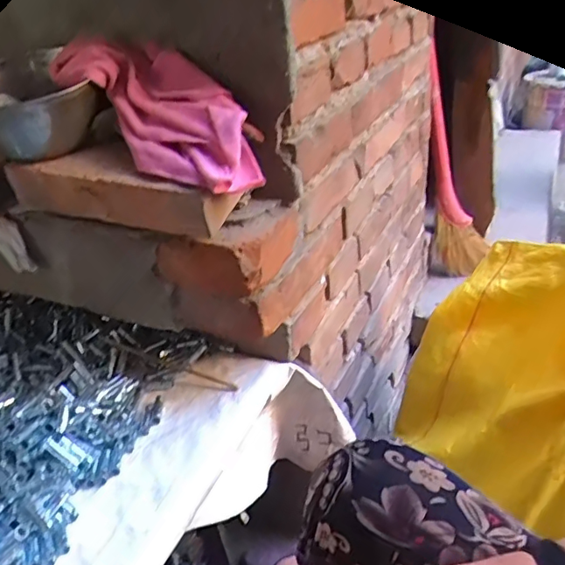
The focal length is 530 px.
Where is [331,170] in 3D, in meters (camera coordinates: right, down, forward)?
(0.059, -0.137, 0.649)

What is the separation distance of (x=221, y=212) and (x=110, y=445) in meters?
0.264

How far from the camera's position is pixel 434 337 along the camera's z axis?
82.8 centimetres

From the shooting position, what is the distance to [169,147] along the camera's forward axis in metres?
0.506

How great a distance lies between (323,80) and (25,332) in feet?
1.654

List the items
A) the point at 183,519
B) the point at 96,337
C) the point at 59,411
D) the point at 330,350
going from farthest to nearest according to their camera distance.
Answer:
the point at 330,350
the point at 96,337
the point at 59,411
the point at 183,519

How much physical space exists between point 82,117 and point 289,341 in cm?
33.2

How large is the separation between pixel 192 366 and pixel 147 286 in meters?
0.120

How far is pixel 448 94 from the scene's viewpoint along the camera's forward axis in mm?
1047

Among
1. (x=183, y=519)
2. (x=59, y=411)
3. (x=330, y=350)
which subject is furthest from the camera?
(x=330, y=350)

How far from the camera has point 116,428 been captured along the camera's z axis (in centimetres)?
55.8

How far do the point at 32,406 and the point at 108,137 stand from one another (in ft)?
0.988

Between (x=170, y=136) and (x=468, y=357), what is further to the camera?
(x=468, y=357)

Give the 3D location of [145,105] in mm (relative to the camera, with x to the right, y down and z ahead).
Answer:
(-137, -177, 533)

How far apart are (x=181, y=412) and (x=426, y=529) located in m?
0.288

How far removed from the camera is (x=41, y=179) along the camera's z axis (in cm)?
54.2

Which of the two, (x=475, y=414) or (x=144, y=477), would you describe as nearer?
(x=144, y=477)

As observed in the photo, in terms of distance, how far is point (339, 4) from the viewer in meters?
0.598

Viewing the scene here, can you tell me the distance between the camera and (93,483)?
1.698 feet

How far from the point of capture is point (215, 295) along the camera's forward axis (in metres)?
0.570

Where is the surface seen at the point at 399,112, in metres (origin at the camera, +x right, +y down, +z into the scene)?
(0.184, -0.269, 0.843)

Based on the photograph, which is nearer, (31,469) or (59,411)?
(31,469)

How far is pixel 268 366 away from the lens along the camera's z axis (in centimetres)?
63.2
